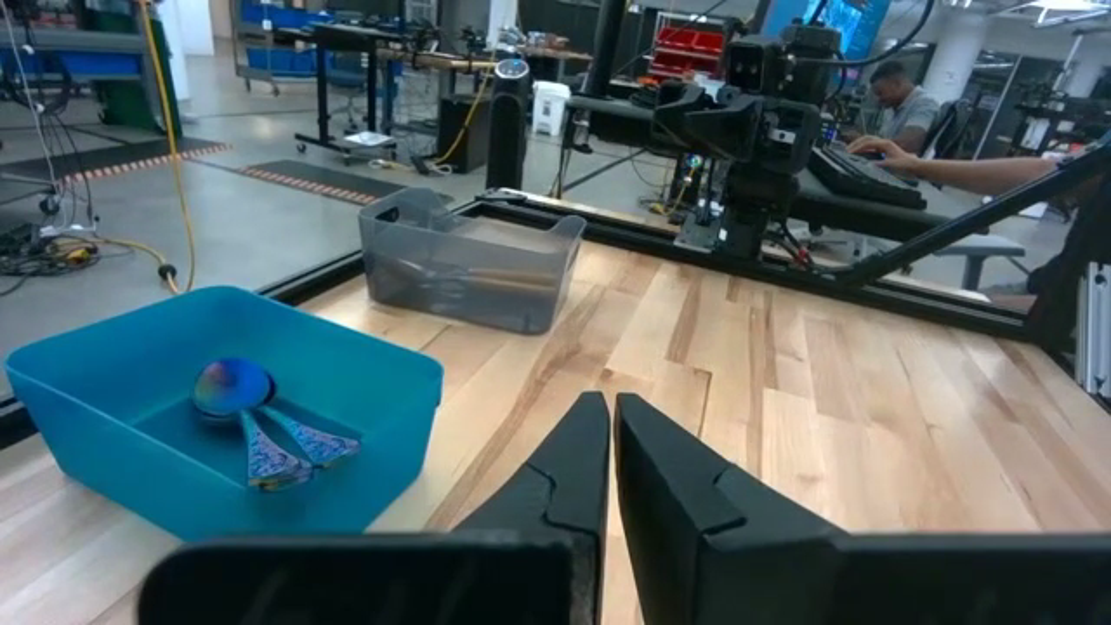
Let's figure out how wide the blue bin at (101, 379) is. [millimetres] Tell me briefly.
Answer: The true width of the blue bin at (101, 379) is 199 mm.
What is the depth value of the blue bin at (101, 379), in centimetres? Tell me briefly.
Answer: The distance between the lens and the blue bin at (101, 379) is 31.2 cm.
